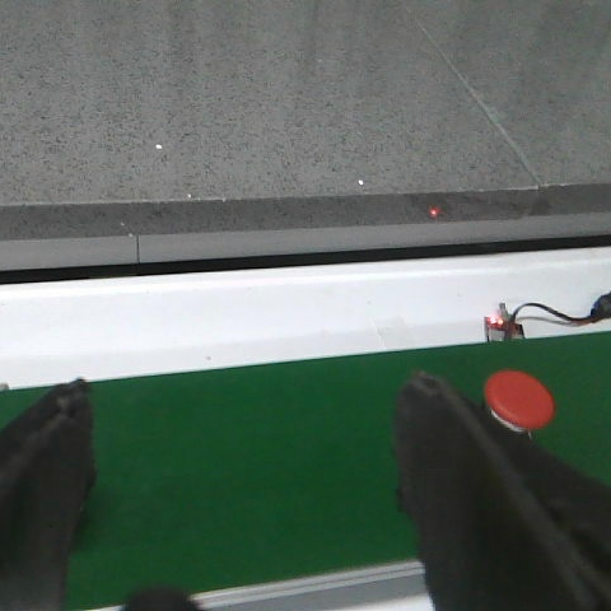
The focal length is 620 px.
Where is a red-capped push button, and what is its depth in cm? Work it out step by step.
Position in the image: (516, 395)
Edge pixels: (485, 400), (553, 400)
Span in the image = 553 - 485 = 68 px
Actual span ≈ 4.6 cm
Depth = focal length × actual span / span in the image = 620 × 4.6 / 68 = 41.9 cm
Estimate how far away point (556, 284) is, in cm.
62.5
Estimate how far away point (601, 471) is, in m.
0.407
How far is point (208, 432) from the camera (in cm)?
40.7
